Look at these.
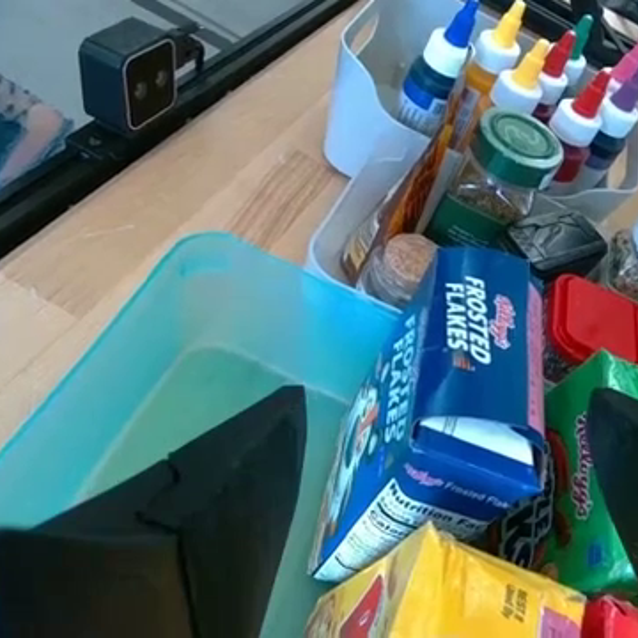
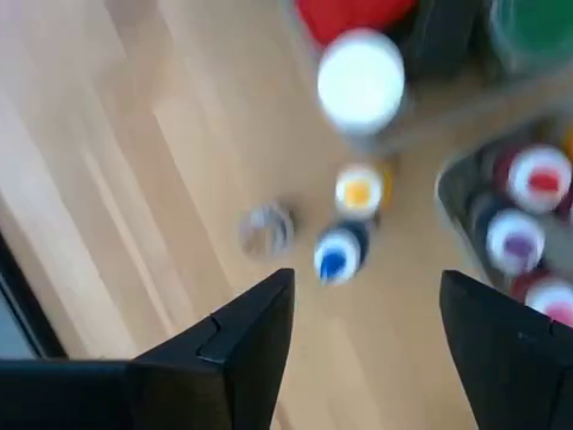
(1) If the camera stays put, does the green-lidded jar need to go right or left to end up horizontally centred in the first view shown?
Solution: left
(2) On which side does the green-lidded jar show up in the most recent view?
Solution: right
